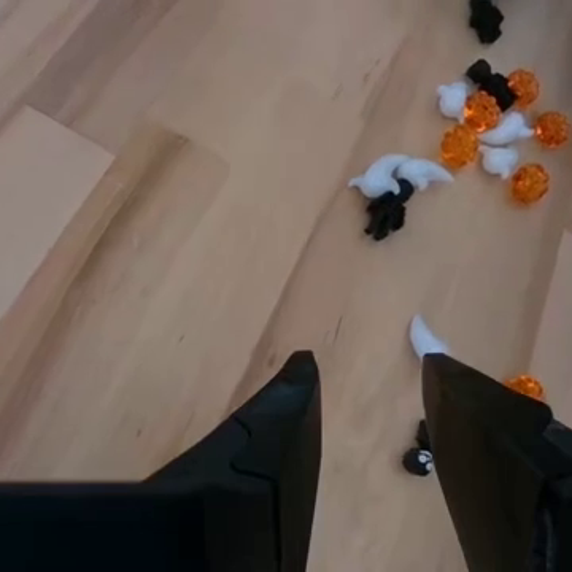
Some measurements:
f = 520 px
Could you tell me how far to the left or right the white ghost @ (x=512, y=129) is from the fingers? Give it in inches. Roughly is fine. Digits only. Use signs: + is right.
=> 4
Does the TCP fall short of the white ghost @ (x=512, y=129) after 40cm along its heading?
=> No.
